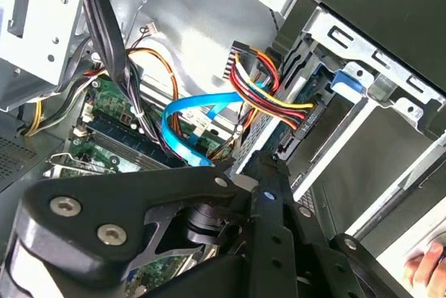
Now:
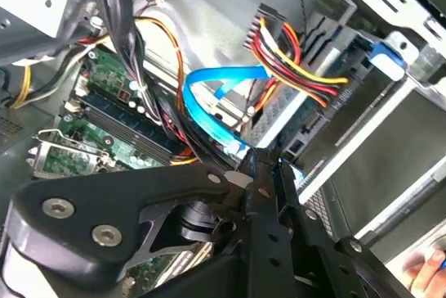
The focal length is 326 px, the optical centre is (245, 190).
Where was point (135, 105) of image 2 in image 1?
[136, 127]
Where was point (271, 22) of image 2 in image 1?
[244, 56]
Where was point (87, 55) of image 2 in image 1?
[91, 84]
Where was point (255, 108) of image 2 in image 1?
[243, 126]
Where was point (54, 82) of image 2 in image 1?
[63, 110]
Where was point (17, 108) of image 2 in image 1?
[31, 136]
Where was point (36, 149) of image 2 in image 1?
[49, 172]
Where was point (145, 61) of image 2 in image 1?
[144, 87]
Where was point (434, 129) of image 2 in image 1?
[407, 139]
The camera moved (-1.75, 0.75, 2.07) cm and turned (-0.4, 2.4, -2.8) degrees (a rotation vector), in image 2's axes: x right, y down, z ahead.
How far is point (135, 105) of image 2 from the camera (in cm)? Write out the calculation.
Match in image 1: (136, 127)
Lens distortion: small
Without the rotation = (136, 127) rotated by (0.4, -2.4, 2.8) degrees = (124, 118)
Disparity in y = 118 - 105 = 13 px
Pixels from centre = 118 - 190 = -72 px
Depth = (focal length * move down - pixels from centre * move ahead) / disparity = (326 * 0.75 - (-72) * 2.07) / 13 = (244.5 - (-149.04)) / 13 = 393.54 / 13 = 30.3 cm
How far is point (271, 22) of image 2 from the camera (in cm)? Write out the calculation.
Match in image 1: (244, 56)
Lens distortion: small
Without the rotation = (244, 56) rotated by (0.4, -2.4, 2.8) degrees = (237, 53)
Disparity in x = 237 - 271 = -34 px
Pixels from centre = 237 - 245 = -8 px
Depth = (focal length * move right - pixels from centre * move ahead) / disparity = (326 * (-1.75) - (-8) * 2.07) / (-34) = (-570.5 - (-16.56)) / (-34) = -553.94 / (-34) = 16.3 cm
